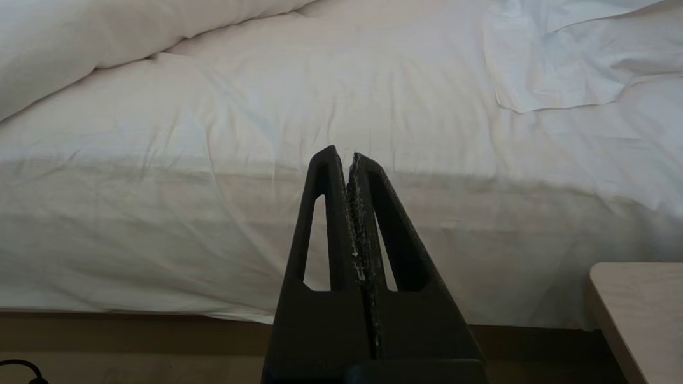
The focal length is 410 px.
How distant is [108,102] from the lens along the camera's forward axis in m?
0.404

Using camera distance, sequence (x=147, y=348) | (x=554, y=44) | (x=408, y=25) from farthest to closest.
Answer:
(x=147, y=348) → (x=408, y=25) → (x=554, y=44)

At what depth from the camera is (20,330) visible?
0.798 metres

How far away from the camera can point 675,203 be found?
0.397m

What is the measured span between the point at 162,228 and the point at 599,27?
0.484 m

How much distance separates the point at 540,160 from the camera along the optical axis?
0.388 meters

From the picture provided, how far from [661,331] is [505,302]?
156mm

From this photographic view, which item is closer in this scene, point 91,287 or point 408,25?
point 91,287

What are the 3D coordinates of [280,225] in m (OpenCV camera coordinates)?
(-0.060, 0.033, 0.403)

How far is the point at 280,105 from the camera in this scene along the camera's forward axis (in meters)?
0.408

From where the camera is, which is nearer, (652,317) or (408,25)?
(652,317)

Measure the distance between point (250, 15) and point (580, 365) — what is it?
31.22 inches

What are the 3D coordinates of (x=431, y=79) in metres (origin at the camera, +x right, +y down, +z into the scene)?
(0.093, -0.116, 0.432)

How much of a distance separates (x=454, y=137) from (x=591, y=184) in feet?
0.430

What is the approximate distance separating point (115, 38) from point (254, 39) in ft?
0.513

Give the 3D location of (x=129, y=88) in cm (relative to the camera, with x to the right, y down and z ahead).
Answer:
(-22.2, -10.8, 41.7)

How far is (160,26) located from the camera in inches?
17.18

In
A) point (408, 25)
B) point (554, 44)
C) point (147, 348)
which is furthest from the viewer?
point (147, 348)

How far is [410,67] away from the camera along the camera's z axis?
1.471ft

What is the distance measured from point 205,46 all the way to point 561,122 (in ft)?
1.289

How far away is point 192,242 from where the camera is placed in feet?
1.372

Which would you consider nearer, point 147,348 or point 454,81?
point 454,81

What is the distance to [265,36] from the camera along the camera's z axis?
50.3 cm
